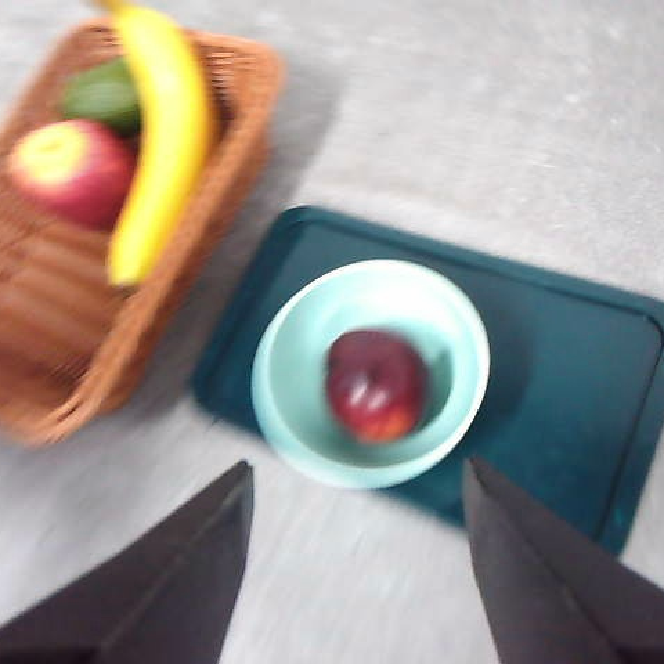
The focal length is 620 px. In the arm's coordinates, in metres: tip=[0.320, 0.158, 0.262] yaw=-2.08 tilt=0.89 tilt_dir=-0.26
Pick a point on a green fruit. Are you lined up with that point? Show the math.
Green fruit: pixel (104, 97)
Where the gripper would land if it went straight down: (480, 590)
Offset right in the picture ≈ -0.218 m
Offset up in the picture ≈ 0.307 m
Picture right, in the arm's axes = (cos(yaw), sin(yaw)) = (cos(-2.08), sin(-2.08)) = (-0.487, -0.873)
Picture up, in the arm's axes = (-sin(yaw), cos(yaw)) = (0.873, -0.487)
Move = offset right × picture right + offset up × picture up = -0.218 × (-0.487, -0.873) + 0.307 × (0.873, -0.487) = (0.374, 0.041) m
Target = tip + move = (0.320, 0.158) + (0.374, 0.041) = (0.694, 0.199) m
Length of the move = √(0.374² + 0.041²) = 0.376 m
Lined up (within 0.02 m)? 0.376 ≥ 0.02, so no
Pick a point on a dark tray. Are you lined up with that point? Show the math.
Dark tray: pixel (583, 368)
Where the gripper would land if it went straight down: (480, 590)
Offset right in the picture ≈ 0.067 m
Offset up in the picture ≈ 0.113 m
Picture right, in the arm's axes = (cos(yaw), sin(yaw)) = (cos(-2.08), sin(-2.08)) = (-0.487, -0.873)
Picture up, in the arm's axes = (-sin(yaw), cos(yaw)) = (0.873, -0.487)
Move = offset right × picture right + offset up × picture up = 0.067 × (-0.487, -0.873) + 0.113 × (0.873, -0.487) = (0.066, -0.114) m
Target = tip + move = (0.320, 0.158) + (0.066, -0.114) = (0.386, 0.044) m
Length of the move = √(0.066² + (-0.114)²) = 0.132 m
Lined up (within 0.02 m)? 0.132 ≥ 0.02, so no
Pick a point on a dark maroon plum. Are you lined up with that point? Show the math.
Dark maroon plum: pixel (375, 383)
Where the gripper would land if it went straight down: (480, 590)
Offset right in the picture ≈ -0.039 m
Offset up in the picture ≈ 0.092 m
Picture right, in the arm's axes = (cos(yaw), sin(yaw)) = (cos(-2.08), sin(-2.08)) = (-0.487, -0.873)
Picture up, in the arm's axes = (-sin(yaw), cos(yaw)) = (0.873, -0.487)
Move = offset right × picture right + offset up × picture up = -0.039 × (-0.487, -0.873) + 0.092 × (0.873, -0.487) = (0.099, -0.011) m
Target = tip + move = (0.320, 0.158) + (0.099, -0.011) = (0.419, 0.147) m
Length of the move = √(0.099² + (-0.011)²) = 0.100 m
Lined up (within 0.02 m)? 0.100 ≥ 0.02, so no
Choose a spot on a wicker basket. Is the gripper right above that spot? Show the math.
Wicker basket: pixel (56, 296)
Where the gripper would land if it went straight down: (480, 590)
Offset right in the picture ≈ -0.280 m
Offset up in the picture ≈ 0.195 m
Picture right, in the arm's axes = (cos(yaw), sin(yaw)) = (cos(-2.08), sin(-2.08)) = (-0.487, -0.873)
Picture up, in the arm's axes = (-sin(yaw), cos(yaw)) = (0.873, -0.487)
Move = offset right × picture right + offset up × picture up = -0.280 × (-0.487, -0.873) + 0.195 × (0.873, -0.487) = (0.307, 0.149) m
Target = tip + move = (0.320, 0.158) + (0.307, 0.149) = (0.627, 0.307) m
Length of the move = √(0.307² + 0.149²) = 0.341 m
Lined up (within 0.02 m)? 0.341 ≥ 0.02, so no
